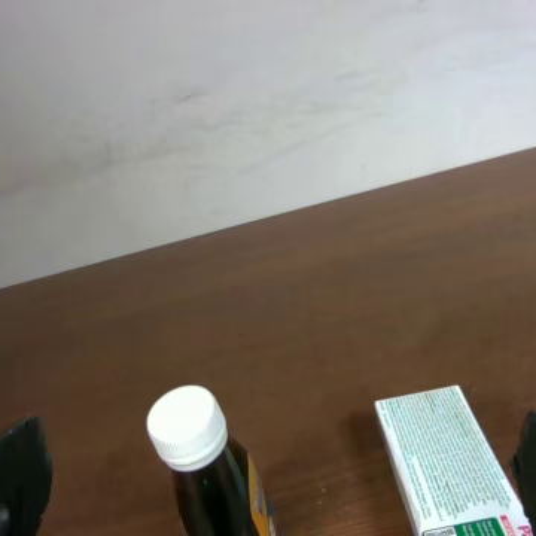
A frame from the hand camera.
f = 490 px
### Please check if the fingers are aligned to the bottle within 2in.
No

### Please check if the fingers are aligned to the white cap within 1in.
No

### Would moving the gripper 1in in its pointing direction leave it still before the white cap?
Yes

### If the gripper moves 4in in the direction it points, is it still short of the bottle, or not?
No

